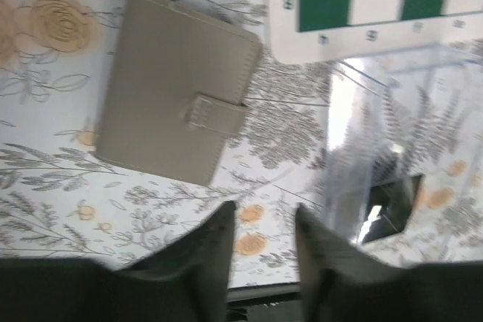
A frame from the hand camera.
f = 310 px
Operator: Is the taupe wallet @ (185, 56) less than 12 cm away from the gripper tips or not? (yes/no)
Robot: Yes.
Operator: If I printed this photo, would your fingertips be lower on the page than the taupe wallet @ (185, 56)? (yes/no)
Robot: Yes.
